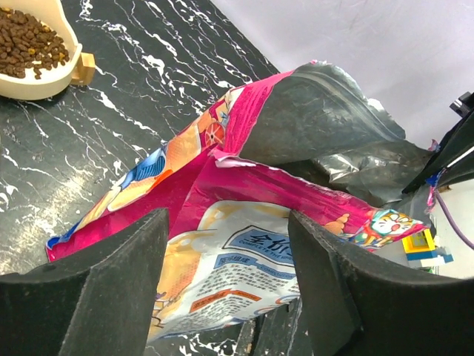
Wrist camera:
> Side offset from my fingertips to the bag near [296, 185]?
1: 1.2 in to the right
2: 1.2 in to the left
1
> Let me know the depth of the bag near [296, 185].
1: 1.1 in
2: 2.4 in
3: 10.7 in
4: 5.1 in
4
